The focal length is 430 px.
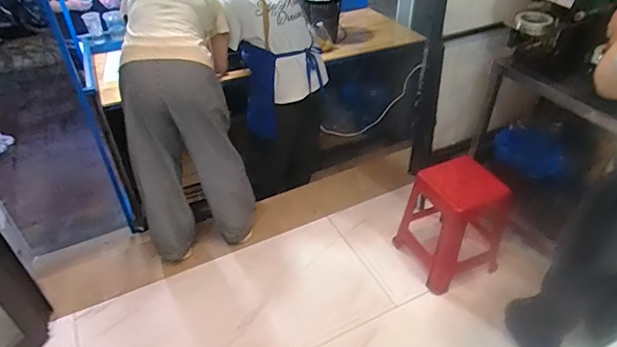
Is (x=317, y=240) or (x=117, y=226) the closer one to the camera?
(x=317, y=240)

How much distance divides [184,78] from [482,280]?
1356 mm

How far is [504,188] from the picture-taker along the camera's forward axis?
1.586 meters

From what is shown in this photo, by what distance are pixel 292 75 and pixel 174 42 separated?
1.908 ft

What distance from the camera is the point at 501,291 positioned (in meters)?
1.671

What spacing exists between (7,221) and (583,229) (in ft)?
6.882

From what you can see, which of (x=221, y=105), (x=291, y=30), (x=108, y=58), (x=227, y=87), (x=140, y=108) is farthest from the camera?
(x=108, y=58)

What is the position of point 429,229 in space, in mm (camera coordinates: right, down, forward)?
(560, 260, 1983)

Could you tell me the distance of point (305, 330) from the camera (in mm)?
1566

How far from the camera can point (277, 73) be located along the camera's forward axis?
1.879m

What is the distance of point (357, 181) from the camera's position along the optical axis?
2176mm

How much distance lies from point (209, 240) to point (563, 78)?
152.9cm

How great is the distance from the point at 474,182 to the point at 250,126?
1047mm

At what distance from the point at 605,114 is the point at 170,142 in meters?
1.542

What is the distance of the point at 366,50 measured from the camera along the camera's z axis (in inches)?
97.18

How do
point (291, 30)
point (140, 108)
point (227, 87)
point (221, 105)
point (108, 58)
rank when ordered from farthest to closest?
1. point (108, 58)
2. point (227, 87)
3. point (291, 30)
4. point (221, 105)
5. point (140, 108)

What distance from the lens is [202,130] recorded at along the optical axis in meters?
1.648

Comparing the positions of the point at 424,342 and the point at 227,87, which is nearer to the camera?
the point at 424,342

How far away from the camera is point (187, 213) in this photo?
186.3cm

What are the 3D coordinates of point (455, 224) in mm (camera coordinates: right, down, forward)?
(539, 186, 1567)

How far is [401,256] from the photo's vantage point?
1866mm

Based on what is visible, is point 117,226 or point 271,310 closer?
point 271,310

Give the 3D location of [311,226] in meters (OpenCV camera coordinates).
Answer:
(0.012, 0.246, 1.984)
